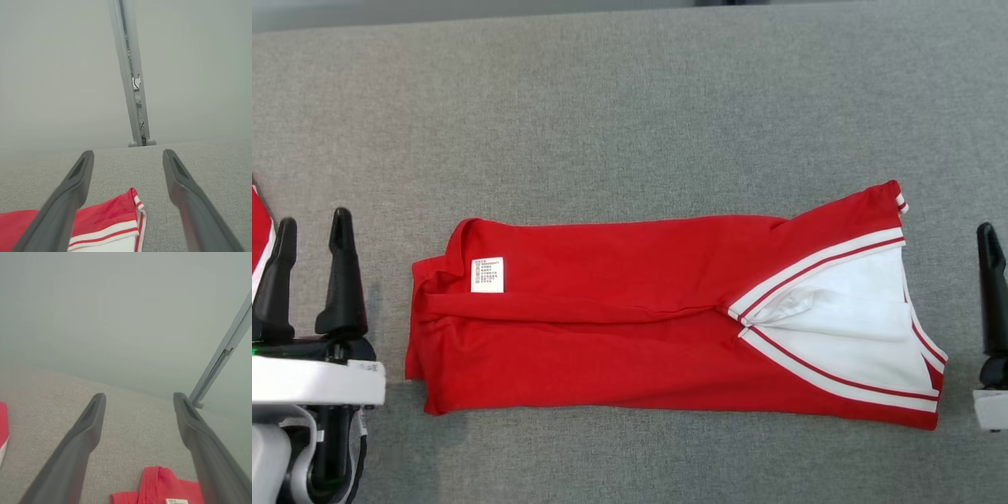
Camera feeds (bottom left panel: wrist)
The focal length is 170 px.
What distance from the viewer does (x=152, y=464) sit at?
23.3 cm

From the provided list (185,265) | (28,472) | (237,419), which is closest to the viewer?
(28,472)

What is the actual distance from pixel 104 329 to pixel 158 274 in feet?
0.78

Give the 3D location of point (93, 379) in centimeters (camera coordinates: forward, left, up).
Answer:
(68.6, 12.5, -0.9)

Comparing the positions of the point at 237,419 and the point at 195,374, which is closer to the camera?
the point at 237,419

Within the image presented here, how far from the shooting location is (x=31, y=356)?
0.64 meters

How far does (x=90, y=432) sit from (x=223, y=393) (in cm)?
78.9

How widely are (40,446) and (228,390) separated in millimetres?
752

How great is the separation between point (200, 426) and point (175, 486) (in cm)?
15.5

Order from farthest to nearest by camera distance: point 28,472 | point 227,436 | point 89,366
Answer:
point 89,366 > point 227,436 > point 28,472

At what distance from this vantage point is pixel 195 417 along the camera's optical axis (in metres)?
0.08

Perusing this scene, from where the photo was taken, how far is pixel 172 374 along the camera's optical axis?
0.68 m

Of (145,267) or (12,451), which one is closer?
(12,451)

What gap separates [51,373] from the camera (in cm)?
38.0

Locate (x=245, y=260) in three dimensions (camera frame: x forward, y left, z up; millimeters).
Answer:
(492, -364, 364)

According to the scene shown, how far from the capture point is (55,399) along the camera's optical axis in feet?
0.99

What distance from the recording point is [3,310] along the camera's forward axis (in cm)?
56.6

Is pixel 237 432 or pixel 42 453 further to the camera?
pixel 237 432

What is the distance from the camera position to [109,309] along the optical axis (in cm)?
56.4

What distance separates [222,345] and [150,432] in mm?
512

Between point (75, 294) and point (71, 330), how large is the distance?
11.2 cm

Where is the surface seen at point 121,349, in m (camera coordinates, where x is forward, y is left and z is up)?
(0.628, 0.015, 0.101)

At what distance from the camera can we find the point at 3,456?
0.19 metres
